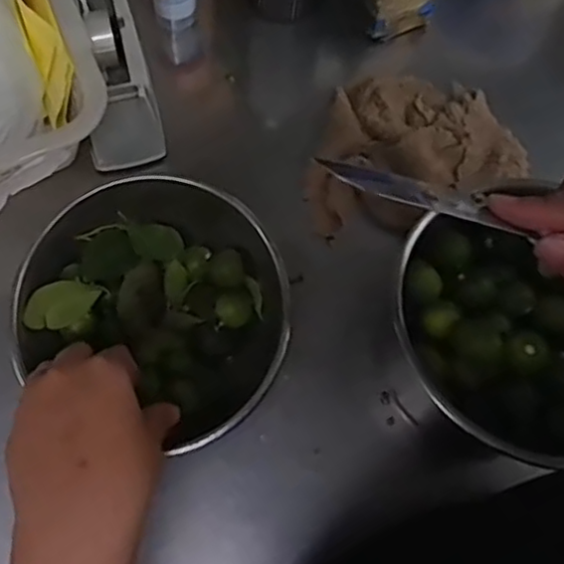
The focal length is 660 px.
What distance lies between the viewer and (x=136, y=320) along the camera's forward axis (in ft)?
1.474

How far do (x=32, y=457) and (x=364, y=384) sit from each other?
0.802 ft

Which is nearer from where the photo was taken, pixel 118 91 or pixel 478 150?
pixel 118 91

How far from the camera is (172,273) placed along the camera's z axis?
0.442 m

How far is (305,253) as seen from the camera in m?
0.497

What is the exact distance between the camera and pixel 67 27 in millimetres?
417

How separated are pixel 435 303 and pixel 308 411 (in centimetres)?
11.4

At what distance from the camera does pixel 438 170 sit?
483 millimetres

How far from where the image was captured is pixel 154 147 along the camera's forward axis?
48.9cm

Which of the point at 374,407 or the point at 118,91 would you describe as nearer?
the point at 118,91

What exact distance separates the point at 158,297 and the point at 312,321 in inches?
4.40

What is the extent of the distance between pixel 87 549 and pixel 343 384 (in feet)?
0.755

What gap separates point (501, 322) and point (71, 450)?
26.7 cm

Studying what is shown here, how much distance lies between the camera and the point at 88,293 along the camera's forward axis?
430 millimetres

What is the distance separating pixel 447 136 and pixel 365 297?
0.434 ft

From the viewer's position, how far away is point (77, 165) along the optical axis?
495 millimetres

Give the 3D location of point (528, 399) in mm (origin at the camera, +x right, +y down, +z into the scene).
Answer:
(136, 62, 415)

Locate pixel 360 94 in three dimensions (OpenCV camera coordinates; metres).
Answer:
(0.061, -0.152, 0.525)

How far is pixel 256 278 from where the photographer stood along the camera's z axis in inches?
17.68

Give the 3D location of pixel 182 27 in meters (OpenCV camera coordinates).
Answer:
(-0.089, -0.227, 0.553)
